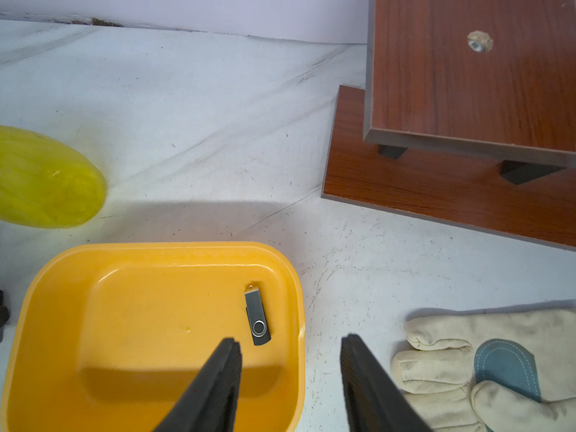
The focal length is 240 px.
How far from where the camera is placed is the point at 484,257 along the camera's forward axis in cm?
30.1

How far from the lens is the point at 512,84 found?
160 mm

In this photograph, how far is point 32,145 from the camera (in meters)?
0.226

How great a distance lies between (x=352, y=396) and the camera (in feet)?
0.290

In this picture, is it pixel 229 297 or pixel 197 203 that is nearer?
pixel 229 297

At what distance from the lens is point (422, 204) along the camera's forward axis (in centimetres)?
29.8

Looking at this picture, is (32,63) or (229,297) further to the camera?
(32,63)

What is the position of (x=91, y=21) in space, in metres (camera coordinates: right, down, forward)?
(-0.296, -0.272, 0.360)

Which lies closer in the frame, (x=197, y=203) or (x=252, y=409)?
(x=252, y=409)

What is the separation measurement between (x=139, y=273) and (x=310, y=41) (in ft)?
1.242

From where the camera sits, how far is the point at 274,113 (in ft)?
1.103

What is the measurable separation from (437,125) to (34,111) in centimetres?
47.5

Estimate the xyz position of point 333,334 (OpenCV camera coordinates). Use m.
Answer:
(0.052, 0.125, 0.276)

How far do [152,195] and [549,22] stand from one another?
1.314 feet

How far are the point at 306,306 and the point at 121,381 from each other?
0.209 meters

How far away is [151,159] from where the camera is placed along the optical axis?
31.6 cm

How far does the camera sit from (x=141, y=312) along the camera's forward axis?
272 millimetres

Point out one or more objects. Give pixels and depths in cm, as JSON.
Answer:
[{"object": "yellow spray bottle", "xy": [22, 175], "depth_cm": 22.2}, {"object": "work glove", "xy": [509, 374], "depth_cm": 26.4}, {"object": "silver-and-black flash drive", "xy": [257, 318], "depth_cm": 26.5}, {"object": "yellow-orange storage box", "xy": [135, 336], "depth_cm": 26.7}]
